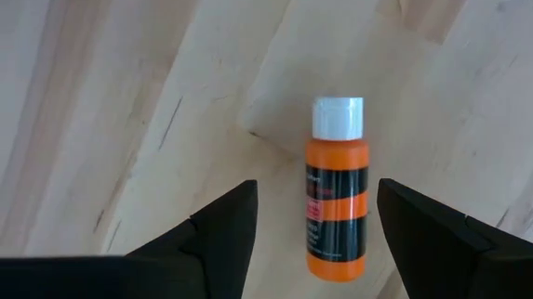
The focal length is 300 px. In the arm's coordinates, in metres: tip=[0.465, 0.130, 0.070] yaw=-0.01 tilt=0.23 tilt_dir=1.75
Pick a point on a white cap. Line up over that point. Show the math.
White cap: pixel (338, 111)
Going straight down, the gripper lands at: (321, 168)
Gap right in the image: about 0.008 m
Gap up in the image: about 0.028 m
Image right, in the arm's axes = (cos(yaw), sin(yaw)) = (cos(-0.01), sin(-0.01)) = (1.000, -0.010)
Image up, in the arm's axes = (-sin(yaw), cos(yaw)) = (0.010, 1.000)
Move = gap right * image right + gap up * image up = 0.008 * (1.000, -0.010) + 0.028 * (0.010, 1.000) = (0.008, 0.028) m
New position = tip + move = (0.465, 0.130) + (0.008, 0.028) = (0.473, 0.158) m
Distance to move = sqrt(0.008^2 + 0.028^2) = 0.029 m
Already lined up (within 0.02 m)? 0.029 >= 0.02, so no
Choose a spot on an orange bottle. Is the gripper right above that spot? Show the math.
Orange bottle: pixel (338, 160)
Going straight down, the gripper lands at: (321, 168)
Gap right in the image: about 0.008 m
Gap up in the image: about 0.004 m
Image right, in the arm's axes = (cos(yaw), sin(yaw)) = (cos(-0.01), sin(-0.01)) = (1.000, -0.010)
Image up, in the arm's axes = (-sin(yaw), cos(yaw)) = (0.010, 1.000)
Move = gap right * image right + gap up * image up = 0.008 * (1.000, -0.010) + 0.004 * (0.010, 1.000) = (0.008, 0.004) m
New position = tip + move = (0.465, 0.130) + (0.008, 0.004) = (0.473, 0.134) m
Distance to move = sqrt(0.008^2 + 0.004^2) = 0.009 m
Lined up (within 0.02 m)? 0.009 < 0.02, so yes
